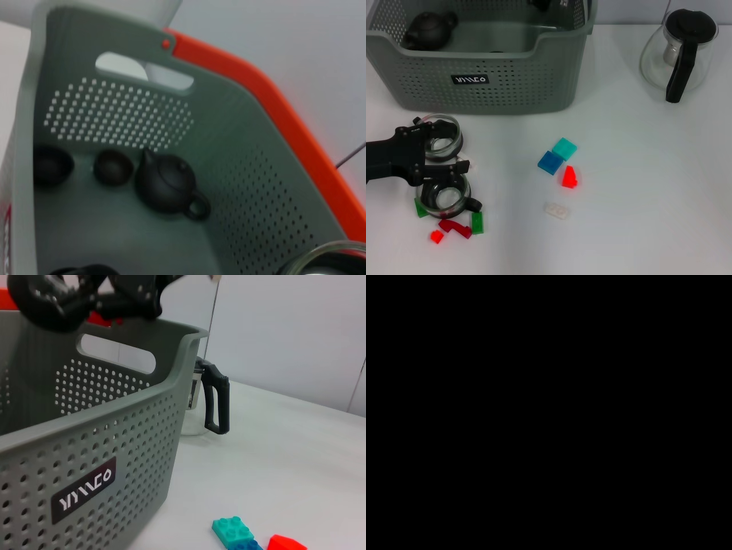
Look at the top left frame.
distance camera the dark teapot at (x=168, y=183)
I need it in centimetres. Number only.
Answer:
41.6
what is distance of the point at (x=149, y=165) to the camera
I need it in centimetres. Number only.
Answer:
42.1
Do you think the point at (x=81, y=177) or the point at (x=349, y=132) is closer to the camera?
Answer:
point at (x=349, y=132)
